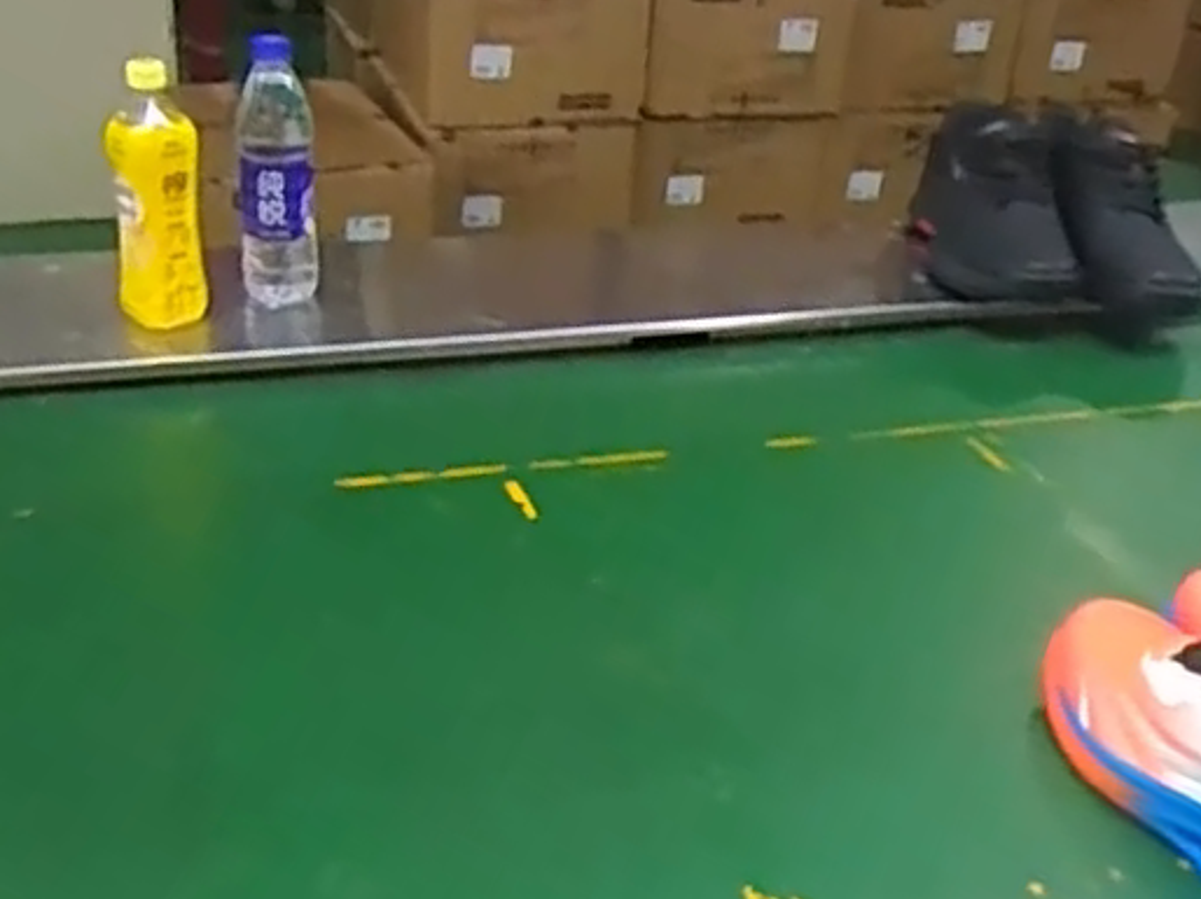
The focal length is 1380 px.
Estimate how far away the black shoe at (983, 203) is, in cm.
138.8
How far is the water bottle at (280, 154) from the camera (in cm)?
121.8
